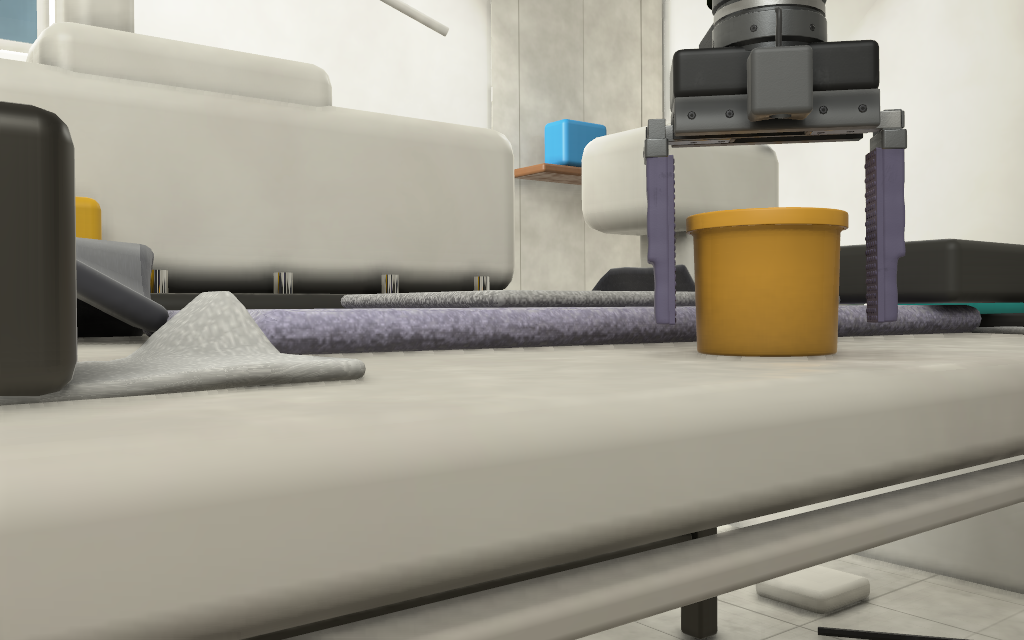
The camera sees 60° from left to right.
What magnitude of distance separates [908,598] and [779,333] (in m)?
2.32

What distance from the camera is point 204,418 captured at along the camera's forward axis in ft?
0.73

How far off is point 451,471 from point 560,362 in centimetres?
22.1

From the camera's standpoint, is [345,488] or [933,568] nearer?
[345,488]

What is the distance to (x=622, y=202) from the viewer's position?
171.1 centimetres

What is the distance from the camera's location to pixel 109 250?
872 millimetres

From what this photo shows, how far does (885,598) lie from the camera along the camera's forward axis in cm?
245.5

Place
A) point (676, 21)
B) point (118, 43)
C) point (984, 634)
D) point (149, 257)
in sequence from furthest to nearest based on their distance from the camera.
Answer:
point (676, 21), point (984, 634), point (118, 43), point (149, 257)

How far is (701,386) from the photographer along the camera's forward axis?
308 millimetres

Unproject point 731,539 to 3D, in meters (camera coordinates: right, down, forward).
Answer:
(0.073, 0.073, 0.295)

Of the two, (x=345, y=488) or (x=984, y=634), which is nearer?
(x=345, y=488)

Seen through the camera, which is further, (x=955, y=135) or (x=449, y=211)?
(x=955, y=135)

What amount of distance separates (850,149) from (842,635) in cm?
154.0

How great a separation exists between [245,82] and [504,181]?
1.484 ft

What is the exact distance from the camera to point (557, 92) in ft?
10.43

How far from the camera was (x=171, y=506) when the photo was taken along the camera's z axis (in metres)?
0.19

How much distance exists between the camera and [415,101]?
2.83 meters

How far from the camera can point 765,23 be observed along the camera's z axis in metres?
0.48

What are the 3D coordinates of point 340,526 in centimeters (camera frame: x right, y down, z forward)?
(-4.0, 4.9, 21.0)

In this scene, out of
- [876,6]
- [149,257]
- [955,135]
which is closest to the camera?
[149,257]

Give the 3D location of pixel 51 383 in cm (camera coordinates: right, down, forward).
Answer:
(-13.7, 1.9, 26.5)

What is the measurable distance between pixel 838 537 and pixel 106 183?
41.46 inches

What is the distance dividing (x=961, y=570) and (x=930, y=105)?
1.39m
